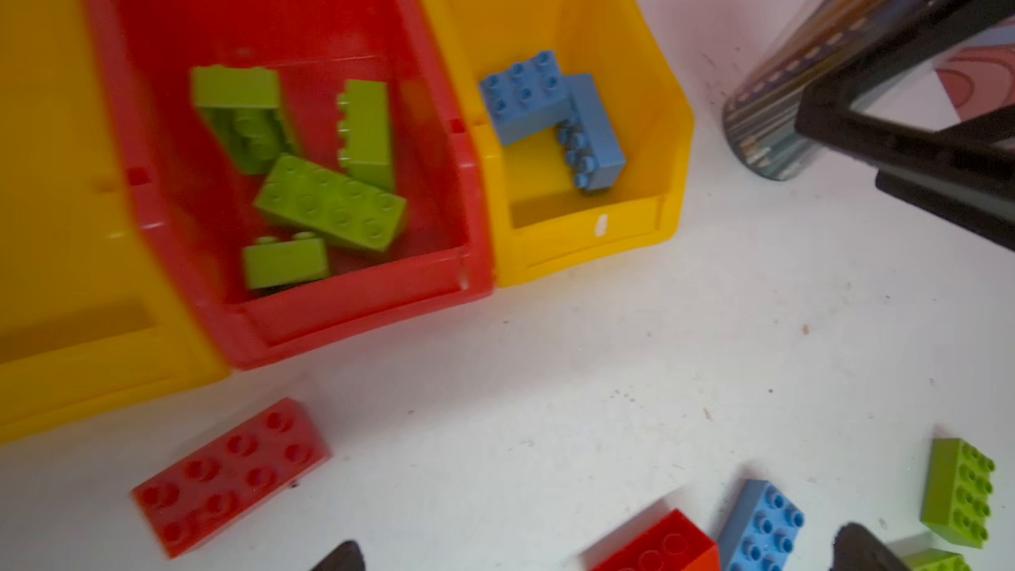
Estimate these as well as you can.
[request] Is a rightward sweep from the image centre the one that risks meeting the red lego @ column 191, row 501?
[reply] No.
[request] To put the red container @ column 322, row 26 at the image centre by turning the camera, should the camera turn left or right?
[reply] Left.
